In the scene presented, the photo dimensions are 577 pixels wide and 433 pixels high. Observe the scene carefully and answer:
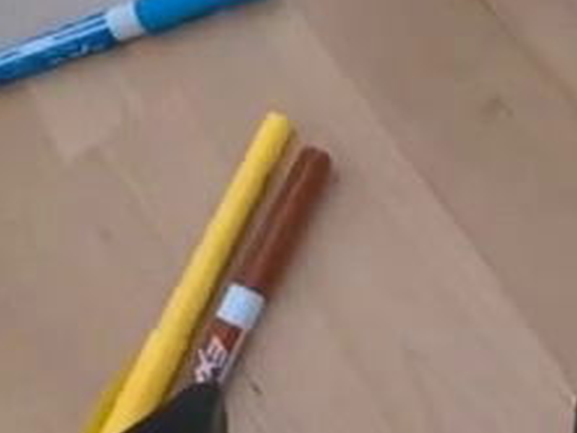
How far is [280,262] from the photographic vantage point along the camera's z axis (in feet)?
0.81

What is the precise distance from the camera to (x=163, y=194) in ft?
0.90

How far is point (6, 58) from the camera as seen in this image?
30.1cm

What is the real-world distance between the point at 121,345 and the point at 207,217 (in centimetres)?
4.7

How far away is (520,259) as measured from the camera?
23.2cm

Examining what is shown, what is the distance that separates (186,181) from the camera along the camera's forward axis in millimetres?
273

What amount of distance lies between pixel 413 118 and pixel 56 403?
5.48 inches

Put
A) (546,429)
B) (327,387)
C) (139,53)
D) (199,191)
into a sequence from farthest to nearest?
(139,53) > (199,191) > (327,387) > (546,429)

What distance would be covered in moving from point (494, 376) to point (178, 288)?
95mm

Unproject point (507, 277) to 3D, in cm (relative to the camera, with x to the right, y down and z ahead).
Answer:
(6.1, 1.7, 23.1)

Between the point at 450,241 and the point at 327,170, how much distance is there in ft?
0.14

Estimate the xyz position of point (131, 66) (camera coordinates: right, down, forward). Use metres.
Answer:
(-0.053, -0.050, 0.296)

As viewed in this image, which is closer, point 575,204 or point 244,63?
point 575,204

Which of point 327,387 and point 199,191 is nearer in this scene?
point 327,387

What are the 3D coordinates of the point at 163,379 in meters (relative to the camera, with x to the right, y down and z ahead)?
(-0.036, 0.047, 0.243)

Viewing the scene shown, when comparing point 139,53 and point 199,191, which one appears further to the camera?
point 139,53

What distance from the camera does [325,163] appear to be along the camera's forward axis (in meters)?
0.25

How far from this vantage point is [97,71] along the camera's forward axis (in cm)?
30.0

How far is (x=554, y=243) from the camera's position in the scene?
23.1 cm

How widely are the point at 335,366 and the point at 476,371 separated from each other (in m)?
0.04

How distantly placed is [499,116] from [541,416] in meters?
0.09

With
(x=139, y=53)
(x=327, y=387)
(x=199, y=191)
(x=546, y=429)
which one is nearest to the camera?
(x=546, y=429)

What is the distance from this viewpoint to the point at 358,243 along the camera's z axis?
248 mm
